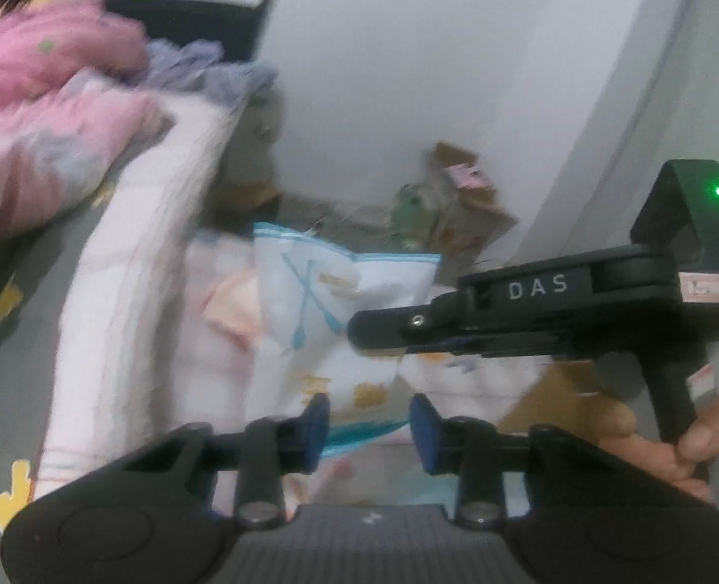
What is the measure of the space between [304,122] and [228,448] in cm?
182.2

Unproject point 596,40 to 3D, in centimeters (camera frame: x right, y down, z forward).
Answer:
(102.4, -114.8, 115.1)

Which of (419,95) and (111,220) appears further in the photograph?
(419,95)

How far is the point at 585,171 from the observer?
4.658 feet

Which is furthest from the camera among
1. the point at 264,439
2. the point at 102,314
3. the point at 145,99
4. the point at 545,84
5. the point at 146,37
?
the point at 545,84

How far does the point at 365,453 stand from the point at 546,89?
181.6cm

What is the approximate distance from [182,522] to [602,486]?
80 mm

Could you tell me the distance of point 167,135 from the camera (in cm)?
74.2

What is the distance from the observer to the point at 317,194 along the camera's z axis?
1.918m

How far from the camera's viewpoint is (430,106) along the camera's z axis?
1.722 metres

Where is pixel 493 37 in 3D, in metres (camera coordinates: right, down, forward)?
(0.653, -1.304, 1.511)

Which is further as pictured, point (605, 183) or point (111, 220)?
point (605, 183)

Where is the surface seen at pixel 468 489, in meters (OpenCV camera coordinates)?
(0.021, 0.039, 0.065)

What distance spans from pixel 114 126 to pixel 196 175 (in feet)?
0.657

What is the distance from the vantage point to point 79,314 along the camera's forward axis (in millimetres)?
279

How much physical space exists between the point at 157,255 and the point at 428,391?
350 mm

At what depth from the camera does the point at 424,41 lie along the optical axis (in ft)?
4.957

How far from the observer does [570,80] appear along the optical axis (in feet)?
4.335

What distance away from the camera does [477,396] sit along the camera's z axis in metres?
0.452

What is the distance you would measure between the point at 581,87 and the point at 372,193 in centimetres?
119.4

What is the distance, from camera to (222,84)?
1109 millimetres

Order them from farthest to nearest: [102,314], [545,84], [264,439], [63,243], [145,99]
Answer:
[545,84] > [145,99] > [63,243] > [102,314] > [264,439]

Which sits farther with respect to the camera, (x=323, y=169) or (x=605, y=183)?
(x=323, y=169)
